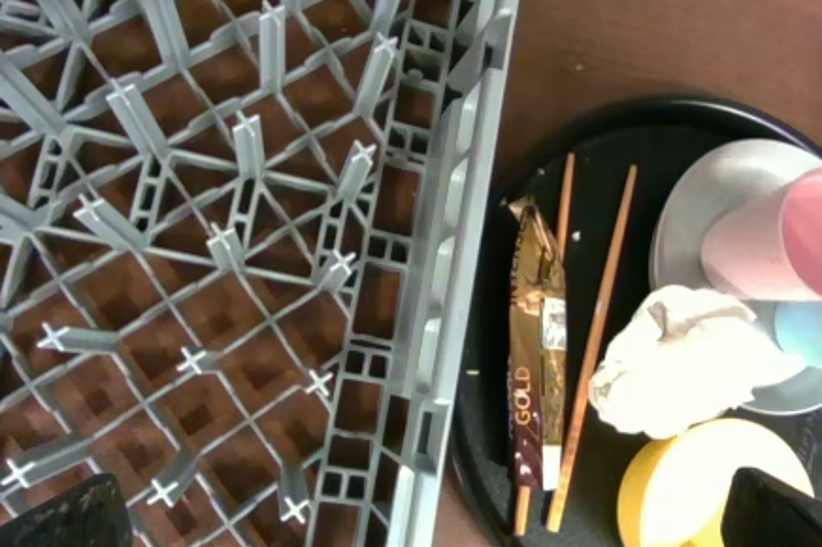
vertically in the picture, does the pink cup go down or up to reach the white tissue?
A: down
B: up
A: down
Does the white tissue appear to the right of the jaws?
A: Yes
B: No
A: Yes
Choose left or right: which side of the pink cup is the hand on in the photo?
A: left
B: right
A: left
